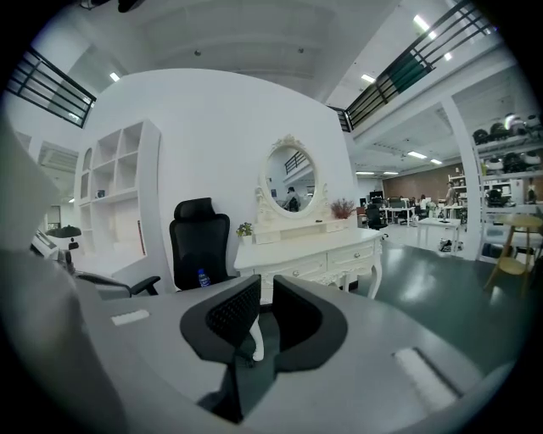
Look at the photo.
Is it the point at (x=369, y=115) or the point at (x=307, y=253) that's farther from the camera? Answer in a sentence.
The point at (x=369, y=115) is the farther one.

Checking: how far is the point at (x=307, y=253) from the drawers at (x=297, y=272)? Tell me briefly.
11.2 centimetres

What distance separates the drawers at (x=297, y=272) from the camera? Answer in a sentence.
Its depth is about 60.9 centimetres.

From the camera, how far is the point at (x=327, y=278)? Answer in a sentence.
That's 66.2 centimetres.

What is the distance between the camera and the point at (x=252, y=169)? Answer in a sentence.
The depth is 103.3 centimetres.

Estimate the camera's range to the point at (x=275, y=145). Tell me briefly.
Maybe 96.9 centimetres.

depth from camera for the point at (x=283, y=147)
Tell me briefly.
Looks like 101.4 centimetres.

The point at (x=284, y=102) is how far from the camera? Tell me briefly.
Looks like 104.4 centimetres.

